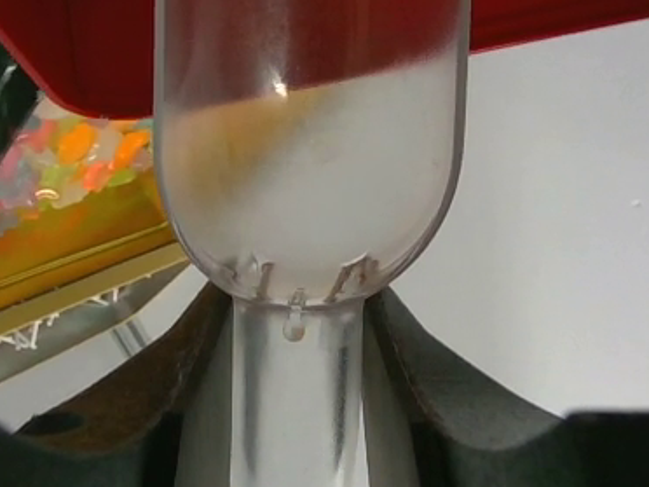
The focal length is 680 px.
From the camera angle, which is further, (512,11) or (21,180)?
(21,180)

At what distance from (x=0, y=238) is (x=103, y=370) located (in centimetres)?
54.5

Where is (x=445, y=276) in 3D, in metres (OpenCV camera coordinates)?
(0.104, 0.027, 0.592)

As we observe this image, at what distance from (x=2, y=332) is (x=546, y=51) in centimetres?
39.5

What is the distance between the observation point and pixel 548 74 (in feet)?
1.593

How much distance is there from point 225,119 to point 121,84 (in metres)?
0.054

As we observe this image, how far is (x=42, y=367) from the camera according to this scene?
0.764 metres

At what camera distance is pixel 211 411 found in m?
0.090

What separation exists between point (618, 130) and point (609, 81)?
0.035 m

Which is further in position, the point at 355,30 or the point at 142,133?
the point at 142,133

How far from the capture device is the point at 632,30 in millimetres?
447

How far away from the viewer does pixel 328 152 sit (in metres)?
0.114

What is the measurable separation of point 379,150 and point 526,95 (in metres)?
0.419

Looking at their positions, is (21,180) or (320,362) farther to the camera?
(21,180)

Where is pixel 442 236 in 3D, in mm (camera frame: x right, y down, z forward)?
(99, -7, 580)

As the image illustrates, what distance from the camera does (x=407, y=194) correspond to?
4.61 inches

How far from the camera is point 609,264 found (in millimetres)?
511

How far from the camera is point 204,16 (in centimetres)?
11.0

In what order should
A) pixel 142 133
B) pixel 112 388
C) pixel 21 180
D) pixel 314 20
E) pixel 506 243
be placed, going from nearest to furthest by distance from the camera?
pixel 112 388 < pixel 314 20 < pixel 21 180 < pixel 142 133 < pixel 506 243

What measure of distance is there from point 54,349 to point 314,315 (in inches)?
16.67

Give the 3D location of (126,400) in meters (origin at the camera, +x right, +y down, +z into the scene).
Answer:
(-0.023, 0.018, 0.080)

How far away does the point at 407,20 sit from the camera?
113mm

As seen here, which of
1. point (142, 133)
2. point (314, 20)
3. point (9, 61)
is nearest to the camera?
point (314, 20)
